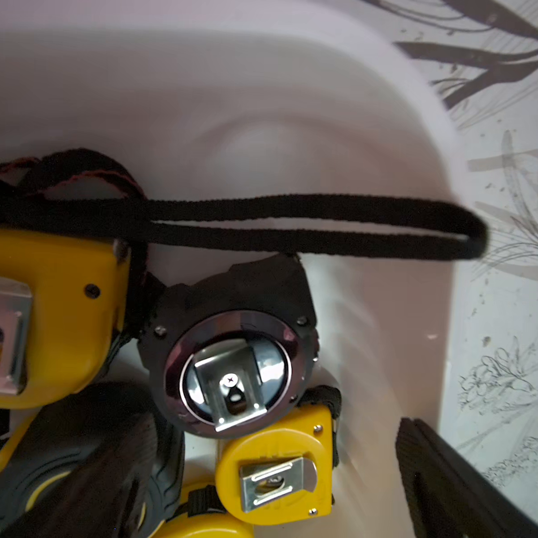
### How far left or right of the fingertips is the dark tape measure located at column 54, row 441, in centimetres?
left 8 centimetres

